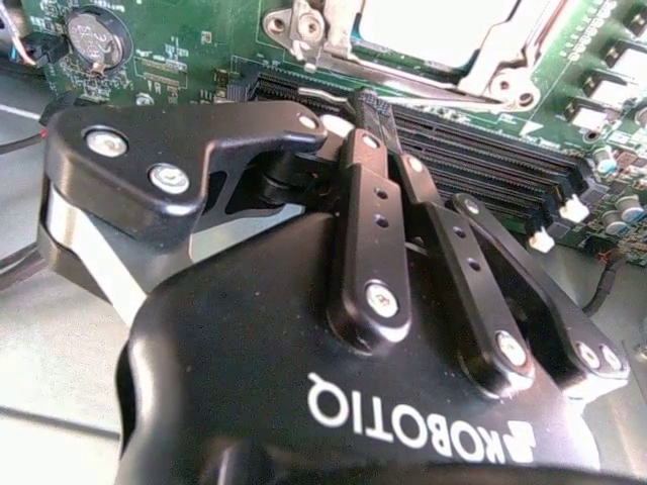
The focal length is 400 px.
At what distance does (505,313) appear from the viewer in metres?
0.073

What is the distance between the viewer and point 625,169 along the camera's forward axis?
160 mm

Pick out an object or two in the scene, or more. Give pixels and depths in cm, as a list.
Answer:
- cpu cover (500, 52): 13.0 cm

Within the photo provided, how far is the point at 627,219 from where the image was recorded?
0.558 feet

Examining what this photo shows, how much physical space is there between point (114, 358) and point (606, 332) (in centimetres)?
19.1

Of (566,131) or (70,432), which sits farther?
(566,131)

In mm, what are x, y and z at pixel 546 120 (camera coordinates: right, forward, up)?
(85, 151, 46)

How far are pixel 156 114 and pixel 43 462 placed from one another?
3.61 inches

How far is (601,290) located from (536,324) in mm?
114

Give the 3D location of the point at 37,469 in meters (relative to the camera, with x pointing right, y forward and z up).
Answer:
(-0.071, 0.099, -0.057)

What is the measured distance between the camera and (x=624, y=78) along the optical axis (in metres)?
0.133

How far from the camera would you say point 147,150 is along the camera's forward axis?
72 mm

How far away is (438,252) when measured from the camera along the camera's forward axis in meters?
0.084

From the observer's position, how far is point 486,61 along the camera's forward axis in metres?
0.132

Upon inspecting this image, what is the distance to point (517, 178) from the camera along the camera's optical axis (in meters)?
0.168

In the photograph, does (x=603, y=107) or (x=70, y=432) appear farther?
(x=603, y=107)

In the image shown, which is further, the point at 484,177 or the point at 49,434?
the point at 484,177

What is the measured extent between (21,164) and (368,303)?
167 millimetres
